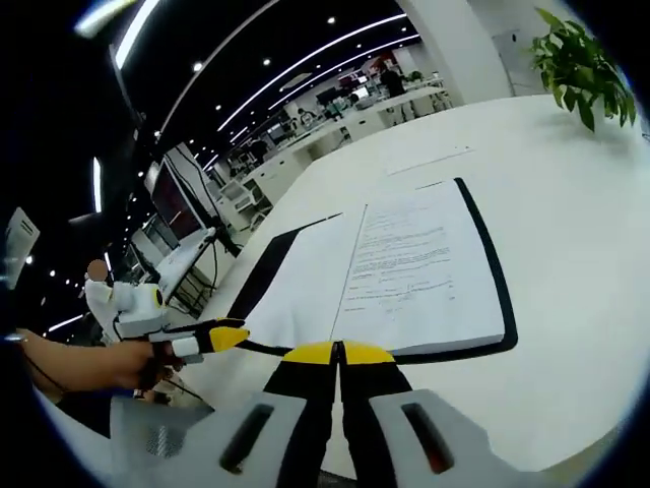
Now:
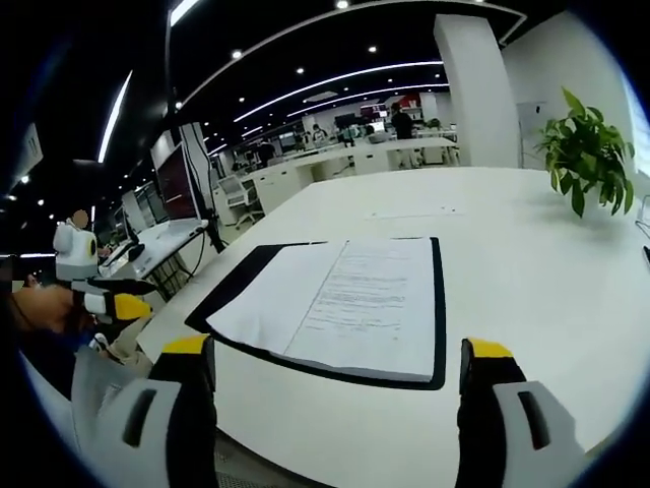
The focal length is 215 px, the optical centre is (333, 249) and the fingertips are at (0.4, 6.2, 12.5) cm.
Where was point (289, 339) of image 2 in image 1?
[330, 329]
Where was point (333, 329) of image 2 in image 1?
[378, 305]
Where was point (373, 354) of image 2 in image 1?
[431, 323]
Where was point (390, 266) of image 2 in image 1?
[421, 218]
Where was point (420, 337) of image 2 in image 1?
[479, 289]
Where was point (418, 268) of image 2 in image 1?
[453, 213]
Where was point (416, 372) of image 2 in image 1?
[485, 334]
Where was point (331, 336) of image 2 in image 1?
[377, 313]
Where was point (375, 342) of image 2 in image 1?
[429, 308]
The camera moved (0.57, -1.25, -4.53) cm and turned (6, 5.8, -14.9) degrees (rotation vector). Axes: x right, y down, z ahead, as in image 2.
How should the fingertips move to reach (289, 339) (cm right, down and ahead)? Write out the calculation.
Same point in image 1: (330, 329)
Lens distortion: too large to triangulate
Estimated depth ≈ 27.7 cm
Right of the camera ≈ -6.1 cm
Down from the camera ≈ 12.5 cm
From the fingertips = (right, down, depth) - fingertips = (-6.1, 12.5, 27.7) - (0.4, 6.2, 12.5) = (-6.5, 6.3, 15.2) cm
Between the fingers? no
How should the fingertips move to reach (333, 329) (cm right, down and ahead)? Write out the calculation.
Same point in image 1: (378, 305)
Lens distortion: small
With the camera's turn undone = (378, 305) rotated by (-6, -5.8, 14.9) degrees = (338, 336)
Shift in y = 336 - 329 = 7 px, too small to triangulate
Estimated depth ≈ 27.4 cm
Right of the camera ≈ 0.0 cm
Down from the camera ≈ 10.8 cm
From the fingertips = (right, down, depth) - fingertips = (0.0, 10.8, 27.4) - (0.4, 6.2, 12.5) = (-0.4, 4.6, 14.9) cm
Between the fingers? no
